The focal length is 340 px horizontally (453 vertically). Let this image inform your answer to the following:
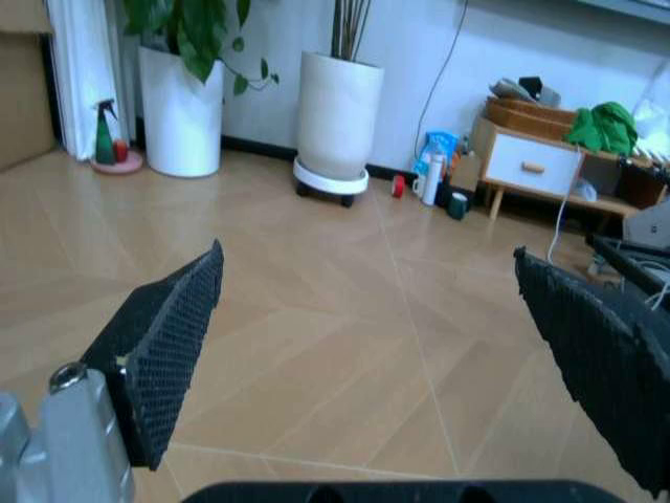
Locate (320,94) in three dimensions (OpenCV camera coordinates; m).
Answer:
(-0.054, -0.535, 1.505)

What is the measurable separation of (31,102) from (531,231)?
2.535m

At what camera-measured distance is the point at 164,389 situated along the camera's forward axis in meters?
0.080

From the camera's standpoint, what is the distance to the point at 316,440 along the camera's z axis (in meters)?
0.715

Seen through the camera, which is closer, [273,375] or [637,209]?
[273,375]

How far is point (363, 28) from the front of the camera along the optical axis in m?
1.891

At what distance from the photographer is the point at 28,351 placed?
74.3 centimetres

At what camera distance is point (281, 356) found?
87.4cm

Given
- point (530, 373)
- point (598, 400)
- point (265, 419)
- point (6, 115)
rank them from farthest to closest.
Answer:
1. point (6, 115)
2. point (530, 373)
3. point (265, 419)
4. point (598, 400)

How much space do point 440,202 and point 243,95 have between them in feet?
4.120

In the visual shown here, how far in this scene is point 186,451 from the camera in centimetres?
64.7

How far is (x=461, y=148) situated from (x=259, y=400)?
1.745 metres

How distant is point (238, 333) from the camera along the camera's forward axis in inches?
35.71

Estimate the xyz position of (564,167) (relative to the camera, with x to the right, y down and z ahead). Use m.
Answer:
(1.273, -0.358, 1.828)

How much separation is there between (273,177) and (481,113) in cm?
130.3

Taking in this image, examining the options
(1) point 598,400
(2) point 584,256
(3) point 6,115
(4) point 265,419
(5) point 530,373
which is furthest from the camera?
(2) point 584,256

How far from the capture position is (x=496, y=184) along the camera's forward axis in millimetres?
1884

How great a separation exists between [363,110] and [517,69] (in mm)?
1115

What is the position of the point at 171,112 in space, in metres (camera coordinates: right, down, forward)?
(-0.729, -0.477, 1.501)

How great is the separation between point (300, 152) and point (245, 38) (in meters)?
0.674

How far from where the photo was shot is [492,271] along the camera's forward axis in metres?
1.455

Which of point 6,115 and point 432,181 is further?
point 432,181

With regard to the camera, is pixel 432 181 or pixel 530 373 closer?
pixel 530 373
